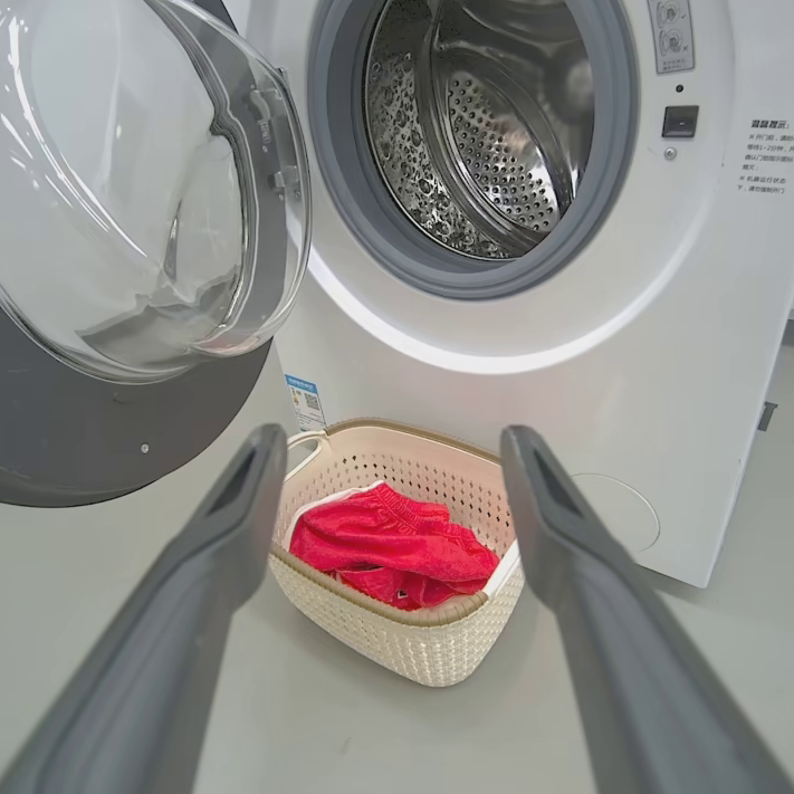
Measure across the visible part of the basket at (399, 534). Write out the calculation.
True span ≈ 24.9 cm
Endpoints: (366, 656), (428, 432)
Span in the image = √((428 − 366)² + (656 − 432)²) = 232 px
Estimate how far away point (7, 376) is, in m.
0.317
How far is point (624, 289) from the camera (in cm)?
44.9
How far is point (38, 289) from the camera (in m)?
0.322
